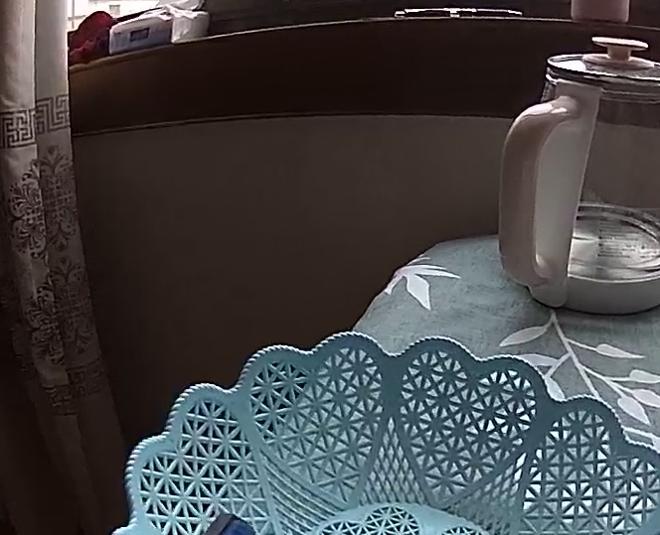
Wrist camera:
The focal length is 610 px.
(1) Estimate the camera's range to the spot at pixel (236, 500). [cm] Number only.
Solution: 24.4
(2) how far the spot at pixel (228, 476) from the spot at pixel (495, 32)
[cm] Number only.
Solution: 55.3
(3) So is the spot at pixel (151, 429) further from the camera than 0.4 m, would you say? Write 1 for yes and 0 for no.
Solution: 1
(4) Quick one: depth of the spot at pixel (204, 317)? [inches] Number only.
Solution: 36.2
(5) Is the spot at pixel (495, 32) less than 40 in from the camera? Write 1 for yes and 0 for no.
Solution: 1
